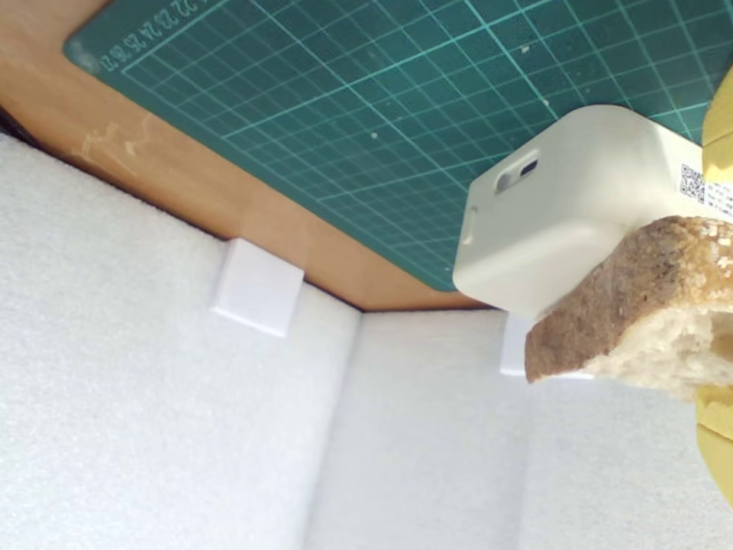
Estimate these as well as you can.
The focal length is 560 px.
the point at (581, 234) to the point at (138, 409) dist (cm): 35
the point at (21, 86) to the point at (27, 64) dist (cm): 3
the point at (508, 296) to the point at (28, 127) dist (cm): 33
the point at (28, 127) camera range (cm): 38
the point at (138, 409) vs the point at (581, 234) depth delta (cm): 22
